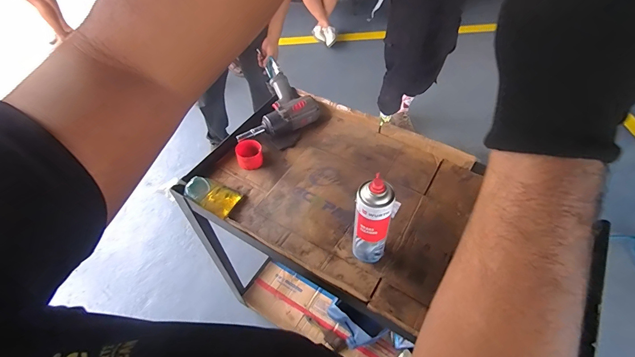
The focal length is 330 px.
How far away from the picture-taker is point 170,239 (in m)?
1.705

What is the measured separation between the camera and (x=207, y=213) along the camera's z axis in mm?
786

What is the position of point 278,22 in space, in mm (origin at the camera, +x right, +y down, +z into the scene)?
(-164, -664, 1414)

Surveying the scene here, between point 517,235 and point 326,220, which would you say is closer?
point 517,235

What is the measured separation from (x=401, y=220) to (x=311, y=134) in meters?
0.352

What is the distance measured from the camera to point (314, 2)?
254.0 cm

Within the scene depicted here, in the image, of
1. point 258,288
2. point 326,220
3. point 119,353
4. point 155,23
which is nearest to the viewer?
point 155,23

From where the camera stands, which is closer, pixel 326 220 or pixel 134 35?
pixel 134 35

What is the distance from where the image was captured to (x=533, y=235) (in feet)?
0.530

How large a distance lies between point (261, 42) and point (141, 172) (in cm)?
133.4

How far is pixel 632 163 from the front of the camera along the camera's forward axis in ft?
6.031

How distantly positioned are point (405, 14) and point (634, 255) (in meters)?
1.555

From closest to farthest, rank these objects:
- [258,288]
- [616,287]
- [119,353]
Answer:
[119,353] < [258,288] < [616,287]

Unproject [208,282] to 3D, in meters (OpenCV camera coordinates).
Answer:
(-0.498, 0.475, 1.515)

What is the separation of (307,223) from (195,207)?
0.276 m

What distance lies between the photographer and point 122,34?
21.3 cm

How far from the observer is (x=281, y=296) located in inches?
56.48

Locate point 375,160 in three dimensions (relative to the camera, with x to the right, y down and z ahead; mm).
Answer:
(151, -47, 869)

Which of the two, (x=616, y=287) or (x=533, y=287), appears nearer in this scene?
(x=533, y=287)

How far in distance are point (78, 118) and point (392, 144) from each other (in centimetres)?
76.9

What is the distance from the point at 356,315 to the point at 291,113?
2.697ft

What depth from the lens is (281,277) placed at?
57.83 inches

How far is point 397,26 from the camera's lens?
1514mm
